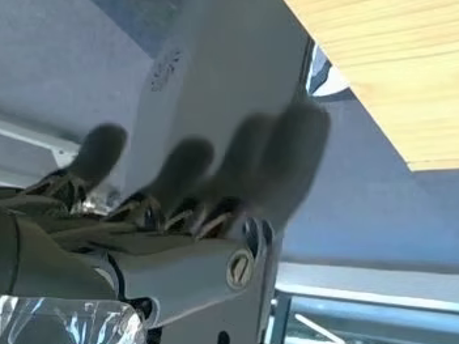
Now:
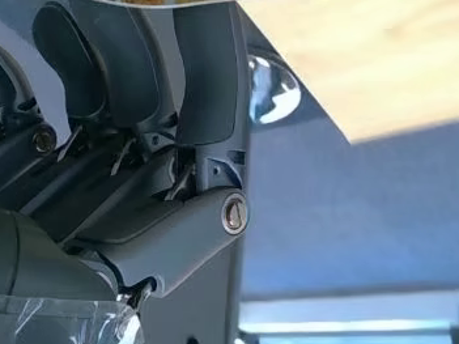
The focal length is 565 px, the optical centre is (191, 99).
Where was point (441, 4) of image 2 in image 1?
out of view
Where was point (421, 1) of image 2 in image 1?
out of view
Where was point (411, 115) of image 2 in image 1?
out of view
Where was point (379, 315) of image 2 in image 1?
[416, 291]
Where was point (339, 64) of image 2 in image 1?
[409, 100]
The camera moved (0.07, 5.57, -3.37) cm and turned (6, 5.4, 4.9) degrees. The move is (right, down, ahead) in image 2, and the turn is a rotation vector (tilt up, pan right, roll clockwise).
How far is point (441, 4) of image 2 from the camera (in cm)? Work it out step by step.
Match in image 1: out of view, so can't triangulate
Estimated depth ~ 36.5 cm
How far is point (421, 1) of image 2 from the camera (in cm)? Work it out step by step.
Match in image 1: out of view, so can't triangulate
Estimated depth ~ 36.5 cm
